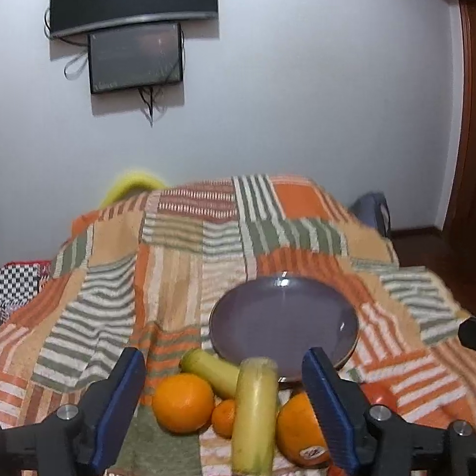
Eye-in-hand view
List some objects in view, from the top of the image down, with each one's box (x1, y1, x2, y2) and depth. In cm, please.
small black monitor: [88, 22, 183, 94], 95.4 cm
gray round plate: [210, 273, 358, 382], 40.1 cm
green cylindrical vegetable: [180, 349, 239, 399], 30.1 cm
orange fruit: [152, 373, 214, 434], 26.3 cm
red tomato: [360, 382, 397, 413], 24.3 cm
orange fruit: [276, 393, 330, 467], 21.6 cm
orange fruit: [212, 399, 236, 439], 26.1 cm

